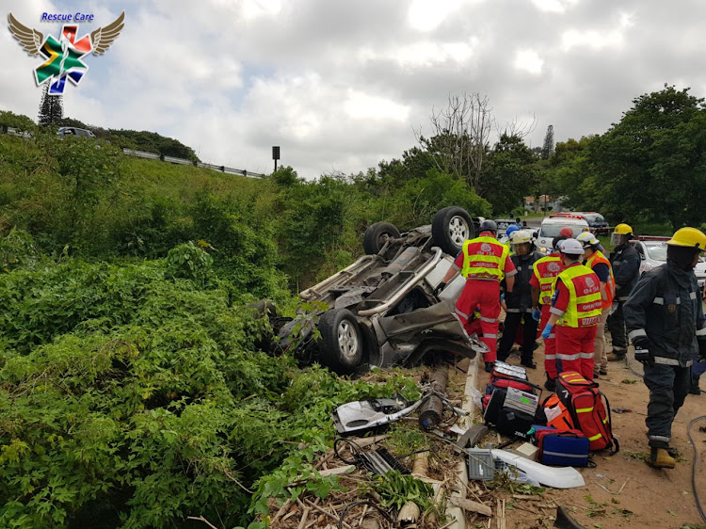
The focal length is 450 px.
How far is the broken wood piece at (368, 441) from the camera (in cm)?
362.7
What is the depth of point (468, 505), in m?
2.955
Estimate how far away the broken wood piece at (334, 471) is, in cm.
311.1
